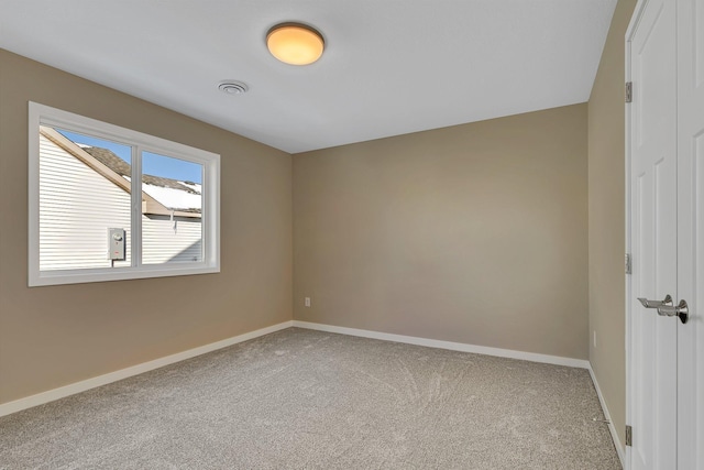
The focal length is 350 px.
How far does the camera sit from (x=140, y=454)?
2.00 meters

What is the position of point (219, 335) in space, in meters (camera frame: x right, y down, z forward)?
(-1.52, 1.15, 4.04)

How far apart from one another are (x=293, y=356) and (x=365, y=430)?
1.66 m

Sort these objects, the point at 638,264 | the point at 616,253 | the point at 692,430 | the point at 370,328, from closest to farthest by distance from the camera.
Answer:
1. the point at 692,430
2. the point at 638,264
3. the point at 616,253
4. the point at 370,328

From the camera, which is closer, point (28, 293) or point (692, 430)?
point (692, 430)

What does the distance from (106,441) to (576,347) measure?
385 cm

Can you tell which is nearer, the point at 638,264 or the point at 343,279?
the point at 638,264

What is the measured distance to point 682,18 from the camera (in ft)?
3.64

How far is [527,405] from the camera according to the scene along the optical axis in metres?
2.58

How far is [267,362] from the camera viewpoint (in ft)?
11.6

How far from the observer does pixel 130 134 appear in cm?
320

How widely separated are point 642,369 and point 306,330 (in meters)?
3.89

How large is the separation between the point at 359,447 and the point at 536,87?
10.2 ft

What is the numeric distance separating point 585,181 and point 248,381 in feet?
11.8

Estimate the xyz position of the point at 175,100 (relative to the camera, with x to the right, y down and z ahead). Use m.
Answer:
(-1.67, -1.27, 3.32)

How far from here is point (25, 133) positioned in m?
2.58

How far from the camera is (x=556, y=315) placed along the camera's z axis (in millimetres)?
3463

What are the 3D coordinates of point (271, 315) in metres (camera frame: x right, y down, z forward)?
(-1.10, 1.09, 4.77)

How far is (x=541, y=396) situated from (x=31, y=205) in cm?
410

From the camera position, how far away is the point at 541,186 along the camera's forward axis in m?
3.54

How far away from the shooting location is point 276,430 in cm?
226

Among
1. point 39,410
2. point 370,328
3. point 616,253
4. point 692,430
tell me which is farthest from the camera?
point 370,328

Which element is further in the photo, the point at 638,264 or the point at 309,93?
the point at 309,93
